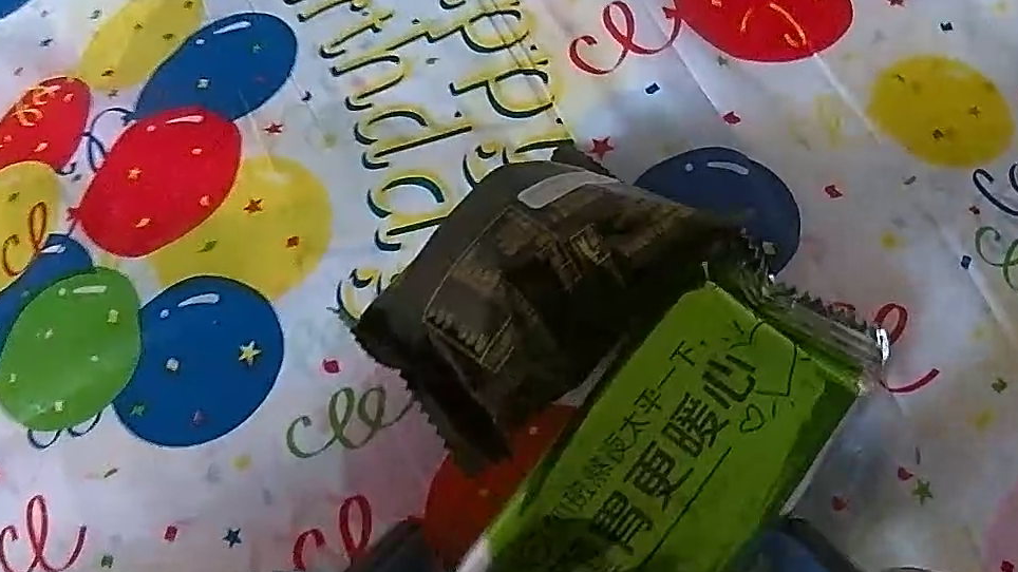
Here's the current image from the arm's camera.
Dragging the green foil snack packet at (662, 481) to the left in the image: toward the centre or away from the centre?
Toward the centre
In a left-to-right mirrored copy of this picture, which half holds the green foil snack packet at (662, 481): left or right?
Left
